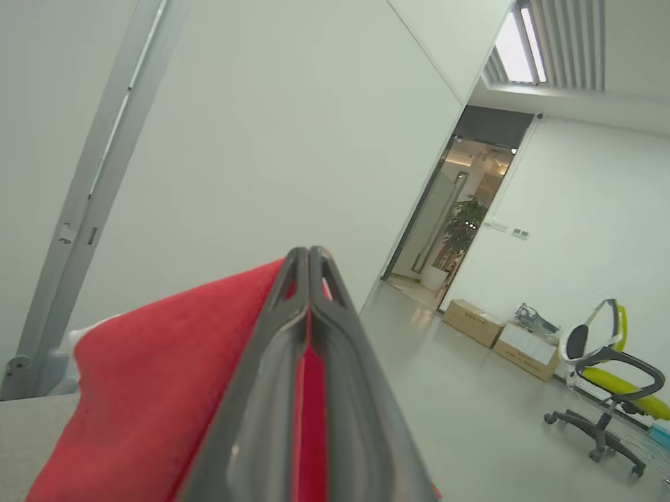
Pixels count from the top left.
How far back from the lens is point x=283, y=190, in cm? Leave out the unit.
72.4
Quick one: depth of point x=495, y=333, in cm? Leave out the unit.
324.2
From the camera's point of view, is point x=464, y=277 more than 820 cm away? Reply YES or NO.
NO
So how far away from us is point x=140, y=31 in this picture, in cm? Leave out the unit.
42.6
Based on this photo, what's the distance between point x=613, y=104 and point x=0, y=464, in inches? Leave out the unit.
145.2
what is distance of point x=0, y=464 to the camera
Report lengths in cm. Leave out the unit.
25.3
